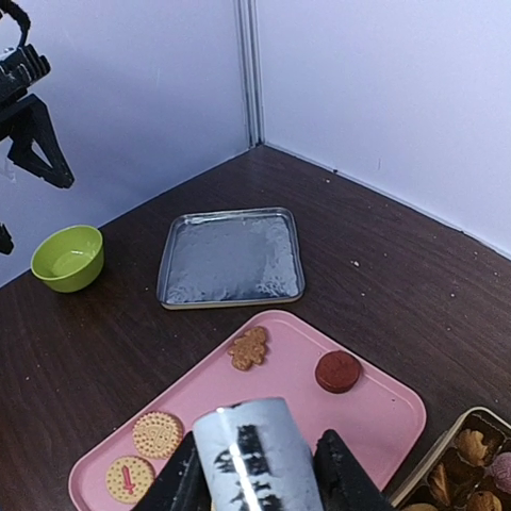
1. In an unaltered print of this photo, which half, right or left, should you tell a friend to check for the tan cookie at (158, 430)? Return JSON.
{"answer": "left"}
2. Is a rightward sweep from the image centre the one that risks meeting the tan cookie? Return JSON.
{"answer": "no"}
